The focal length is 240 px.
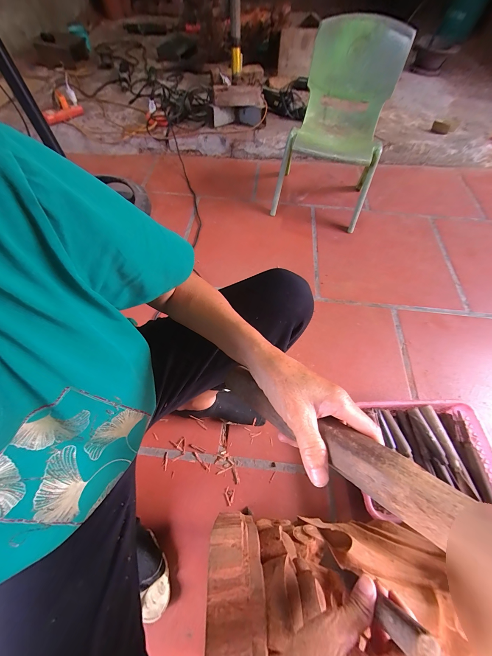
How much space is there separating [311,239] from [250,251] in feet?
0.836

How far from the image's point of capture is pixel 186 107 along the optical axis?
120.5cm

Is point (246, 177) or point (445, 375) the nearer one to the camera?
point (445, 375)

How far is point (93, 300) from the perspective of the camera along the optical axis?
221 millimetres

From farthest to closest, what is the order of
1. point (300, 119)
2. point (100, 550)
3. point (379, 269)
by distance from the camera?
point (300, 119), point (379, 269), point (100, 550)

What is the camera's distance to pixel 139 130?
3.701ft

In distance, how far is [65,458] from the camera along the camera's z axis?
249 millimetres

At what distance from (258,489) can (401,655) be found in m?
0.398

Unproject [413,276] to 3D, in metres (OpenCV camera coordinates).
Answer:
(0.613, -0.187, 0.888)

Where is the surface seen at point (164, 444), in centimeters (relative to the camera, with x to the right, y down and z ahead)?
(-20.3, 29.2, 60.9)

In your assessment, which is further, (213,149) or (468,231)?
(213,149)

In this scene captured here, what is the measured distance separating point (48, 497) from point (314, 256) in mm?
952

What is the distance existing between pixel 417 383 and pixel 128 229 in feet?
2.697

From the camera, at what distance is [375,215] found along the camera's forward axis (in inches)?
42.92

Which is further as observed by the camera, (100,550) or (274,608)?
(100,550)

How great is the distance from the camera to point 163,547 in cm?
51.2

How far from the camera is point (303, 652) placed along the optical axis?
20.2 centimetres

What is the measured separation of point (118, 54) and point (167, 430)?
2.318 meters

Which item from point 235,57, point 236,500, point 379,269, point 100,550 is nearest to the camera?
point 100,550

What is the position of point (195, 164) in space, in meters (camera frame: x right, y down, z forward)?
(-0.242, -0.786, 1.172)

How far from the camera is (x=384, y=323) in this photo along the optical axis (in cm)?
79.3

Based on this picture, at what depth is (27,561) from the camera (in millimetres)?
216

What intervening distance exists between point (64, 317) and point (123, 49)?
2.355 meters
